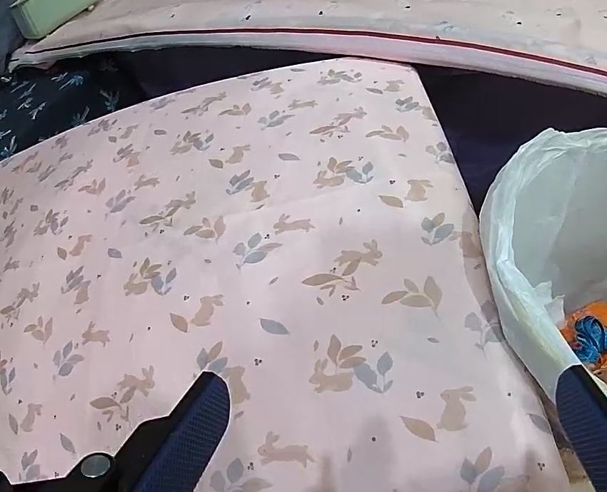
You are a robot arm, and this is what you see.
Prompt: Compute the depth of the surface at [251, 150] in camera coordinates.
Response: 14.8 in

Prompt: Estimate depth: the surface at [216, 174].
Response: 14.4 in

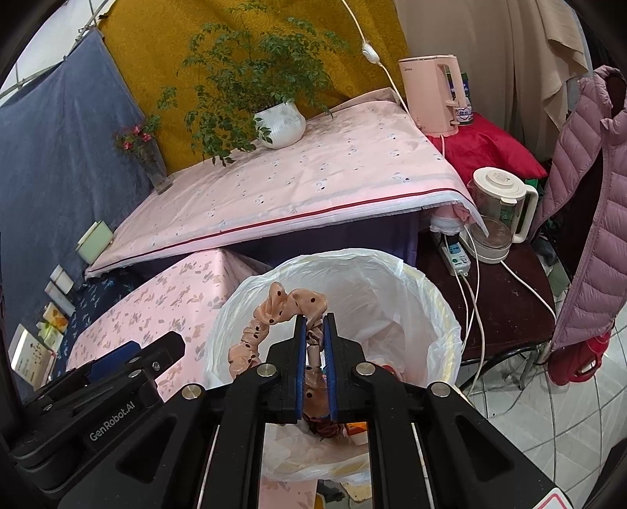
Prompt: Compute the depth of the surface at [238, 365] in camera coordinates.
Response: 4.6 in

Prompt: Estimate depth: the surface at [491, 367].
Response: 15.7 in

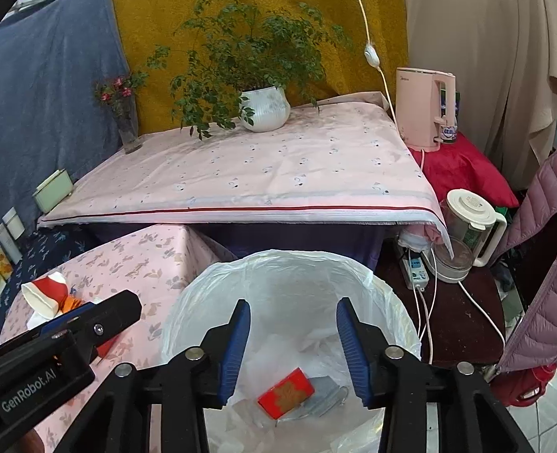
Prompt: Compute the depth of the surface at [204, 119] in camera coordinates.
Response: 26.7 in

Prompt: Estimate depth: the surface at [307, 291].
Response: 12.7 in

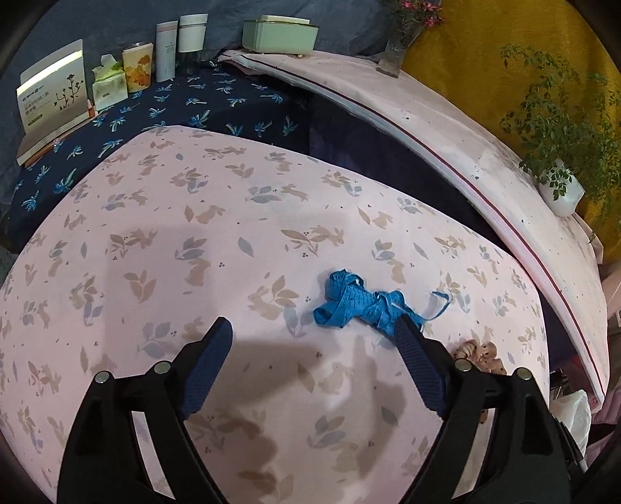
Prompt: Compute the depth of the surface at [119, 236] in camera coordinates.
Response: 6.4 in

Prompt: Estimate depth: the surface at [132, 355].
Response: 4.5 in

